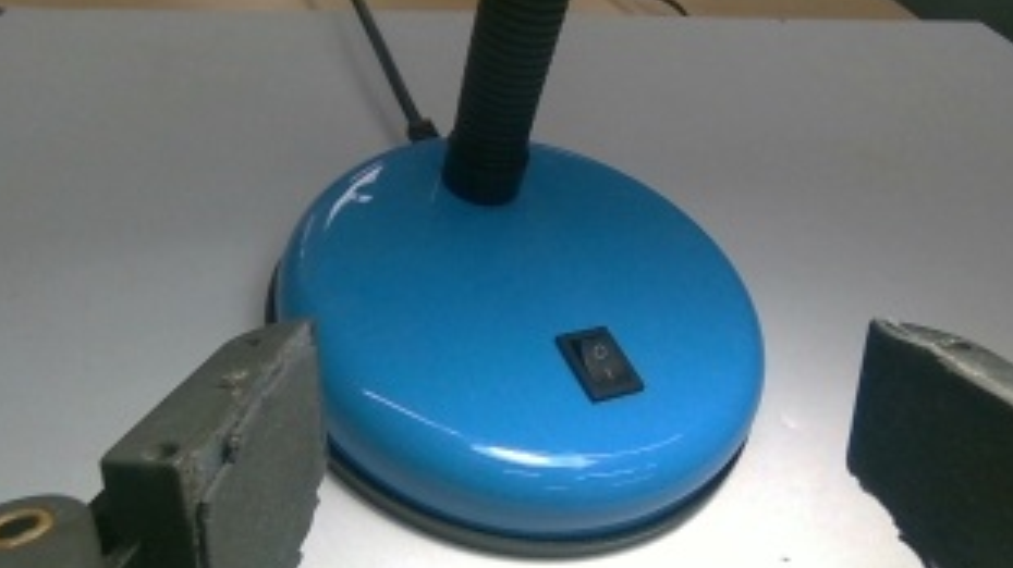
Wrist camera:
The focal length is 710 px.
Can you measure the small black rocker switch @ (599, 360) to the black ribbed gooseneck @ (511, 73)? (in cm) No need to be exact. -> Roughly 8 centimeters.
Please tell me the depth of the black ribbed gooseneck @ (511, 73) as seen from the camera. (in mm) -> It's 183 millimeters away.
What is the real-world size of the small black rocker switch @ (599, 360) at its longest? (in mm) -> Estimated 20 millimeters.
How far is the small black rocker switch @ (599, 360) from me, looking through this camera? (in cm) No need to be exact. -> That's 18 centimeters.
